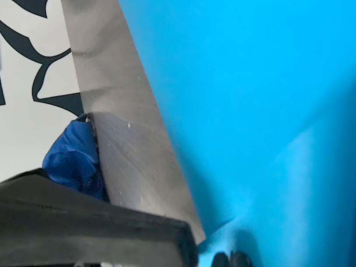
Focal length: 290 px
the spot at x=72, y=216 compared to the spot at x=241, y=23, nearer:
spot at x=241, y=23
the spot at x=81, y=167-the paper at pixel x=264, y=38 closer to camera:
paper at pixel x=264, y=38
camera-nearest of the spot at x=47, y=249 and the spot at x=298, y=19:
spot at x=298, y=19
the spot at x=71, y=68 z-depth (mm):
640
